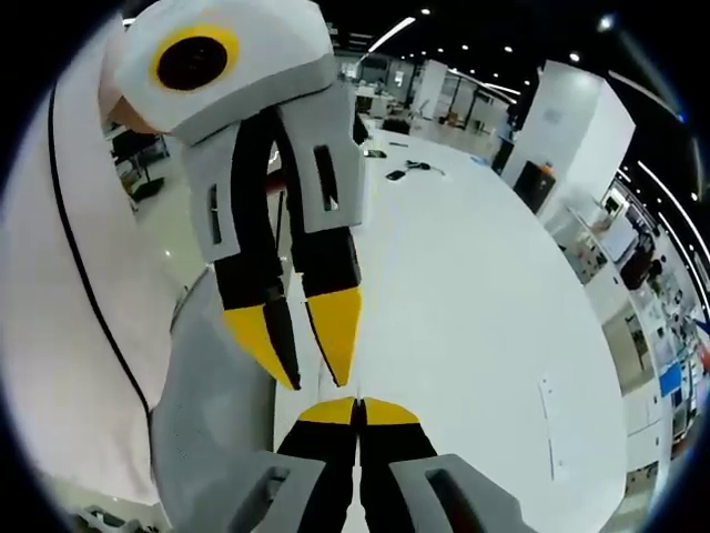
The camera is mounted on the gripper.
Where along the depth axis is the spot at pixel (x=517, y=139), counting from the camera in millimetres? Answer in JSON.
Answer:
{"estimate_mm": 2106}
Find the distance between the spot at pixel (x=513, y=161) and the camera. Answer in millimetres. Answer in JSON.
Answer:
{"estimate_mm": 2268}
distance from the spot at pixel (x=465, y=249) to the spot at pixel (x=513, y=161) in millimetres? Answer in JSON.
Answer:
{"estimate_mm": 2840}
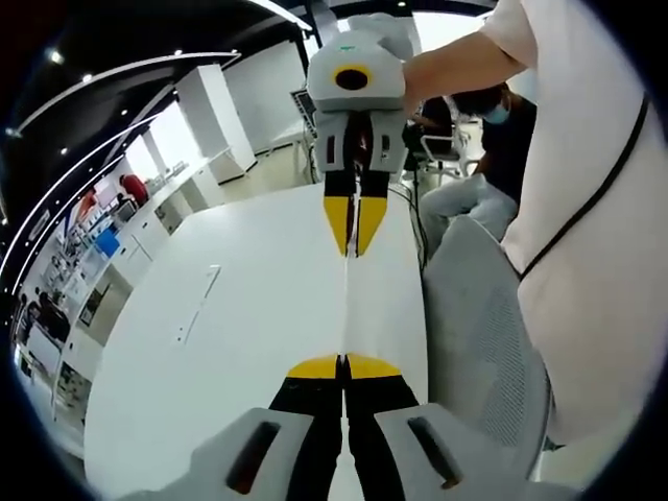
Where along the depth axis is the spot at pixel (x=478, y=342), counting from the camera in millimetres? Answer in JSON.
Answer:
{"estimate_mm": 246}
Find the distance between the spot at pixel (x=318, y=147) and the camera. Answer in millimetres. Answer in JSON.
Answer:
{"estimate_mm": 174}
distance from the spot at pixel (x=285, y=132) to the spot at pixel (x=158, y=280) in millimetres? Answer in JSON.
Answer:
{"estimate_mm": 2176}
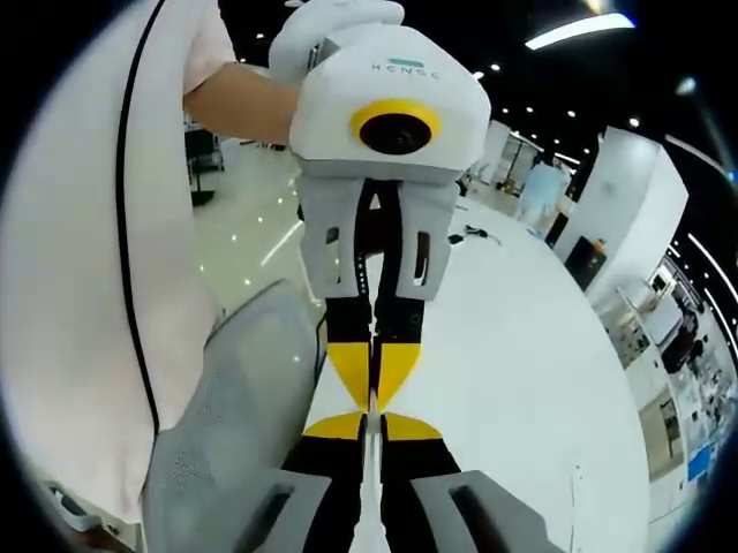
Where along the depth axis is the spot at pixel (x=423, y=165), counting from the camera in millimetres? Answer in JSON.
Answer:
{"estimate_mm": 85}
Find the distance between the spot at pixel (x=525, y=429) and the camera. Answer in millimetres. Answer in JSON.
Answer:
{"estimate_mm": 368}
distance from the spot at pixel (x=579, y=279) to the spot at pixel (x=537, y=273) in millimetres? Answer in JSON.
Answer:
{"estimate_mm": 1774}
